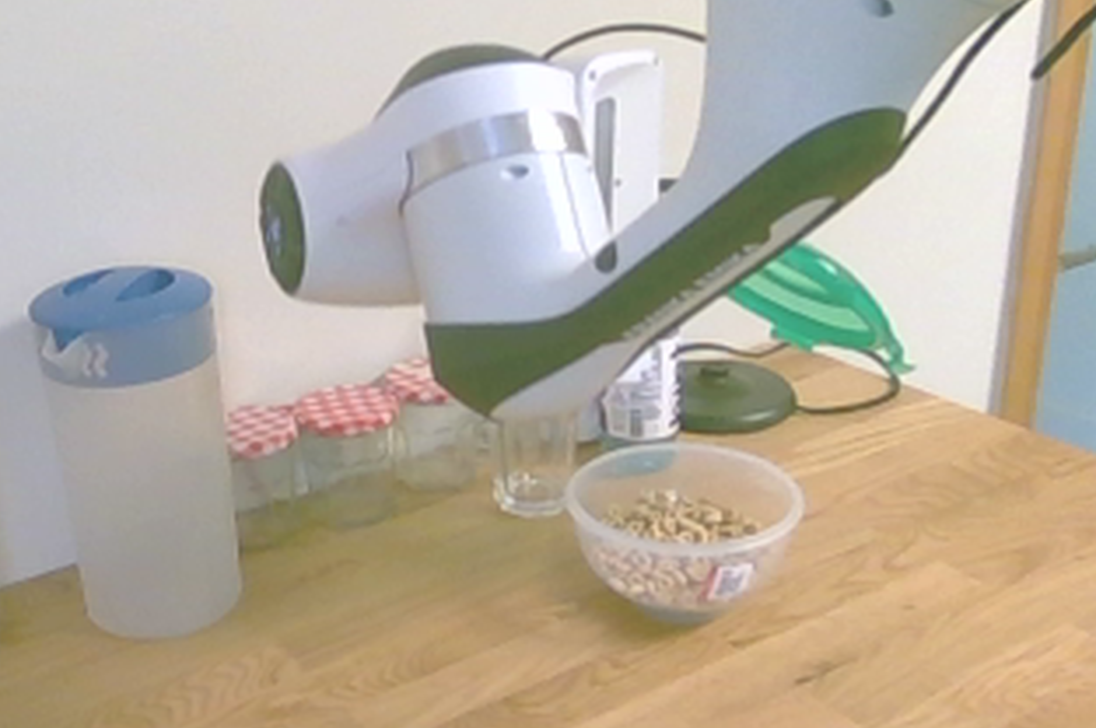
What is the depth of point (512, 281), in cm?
62.7
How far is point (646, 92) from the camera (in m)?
0.812
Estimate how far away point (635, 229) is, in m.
0.569
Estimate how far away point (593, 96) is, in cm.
79.1
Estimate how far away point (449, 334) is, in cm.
64.8
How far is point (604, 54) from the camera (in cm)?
78.5
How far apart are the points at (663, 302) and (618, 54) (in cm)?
26.8
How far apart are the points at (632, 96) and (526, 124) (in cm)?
19.4
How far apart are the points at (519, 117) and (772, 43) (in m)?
0.168
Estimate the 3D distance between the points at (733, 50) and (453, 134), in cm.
16.9
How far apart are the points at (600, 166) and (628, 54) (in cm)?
6.5
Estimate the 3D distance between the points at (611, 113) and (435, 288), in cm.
21.8
